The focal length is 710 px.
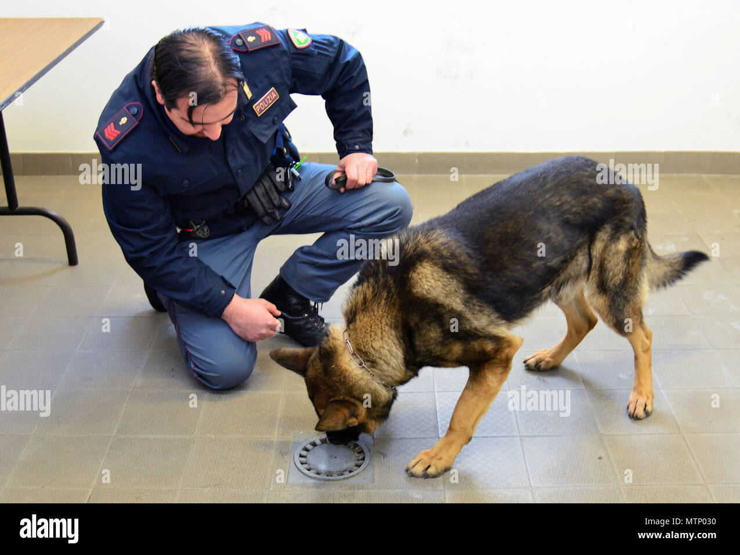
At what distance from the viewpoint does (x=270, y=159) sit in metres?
3.29

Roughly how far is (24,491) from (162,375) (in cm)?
78

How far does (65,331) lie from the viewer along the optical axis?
3523mm

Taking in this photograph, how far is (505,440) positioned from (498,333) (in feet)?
1.74

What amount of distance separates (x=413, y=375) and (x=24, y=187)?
3526mm

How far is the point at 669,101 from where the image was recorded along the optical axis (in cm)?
479

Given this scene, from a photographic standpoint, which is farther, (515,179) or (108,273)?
(108,273)

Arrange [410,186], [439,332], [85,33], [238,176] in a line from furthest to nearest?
[410,186], [85,33], [238,176], [439,332]

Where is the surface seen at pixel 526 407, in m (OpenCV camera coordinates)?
(0.67, 0.56, 3.04)

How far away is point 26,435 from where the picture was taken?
2.89m

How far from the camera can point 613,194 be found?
8.88 ft

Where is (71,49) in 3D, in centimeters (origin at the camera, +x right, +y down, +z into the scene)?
(-153, -116, 360)

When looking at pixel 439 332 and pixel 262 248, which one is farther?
pixel 262 248

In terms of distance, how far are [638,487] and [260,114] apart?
7.01 ft

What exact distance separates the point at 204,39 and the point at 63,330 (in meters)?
1.76

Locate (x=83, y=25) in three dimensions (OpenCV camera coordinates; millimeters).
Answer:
(-1590, -1395, 3913)

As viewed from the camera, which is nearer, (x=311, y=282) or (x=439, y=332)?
(x=439, y=332)

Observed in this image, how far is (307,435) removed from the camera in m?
2.89

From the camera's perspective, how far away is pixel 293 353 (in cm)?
268

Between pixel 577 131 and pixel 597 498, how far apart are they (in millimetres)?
2990

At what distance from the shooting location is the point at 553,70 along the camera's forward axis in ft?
15.5

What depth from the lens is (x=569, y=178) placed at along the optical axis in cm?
271

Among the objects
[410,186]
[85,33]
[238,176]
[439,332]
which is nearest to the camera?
[439,332]
